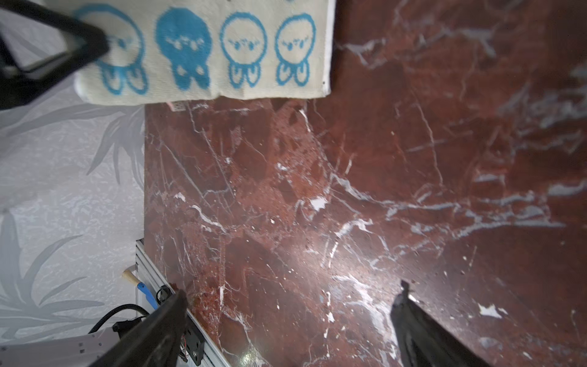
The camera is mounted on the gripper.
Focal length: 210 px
Question: What is the depth value of pixel 380,36? A rough figure will do. Reply in plain English.
Answer: Depth: 18 cm.

Question: For this image, determine the depth of pixel 442,335. A rough figure will do. Reply in plain English.
Answer: I'd estimate 7 cm.

Question: What distance separates the towel at 206,53 from the camera? A rough figure will do. Reply in plain English.
Answer: The towel at 206,53 sits about 21 cm away.

Question: Depth to pixel 299,152, please. A rough figure will do. Reply in plain English.
Answer: About 25 cm.

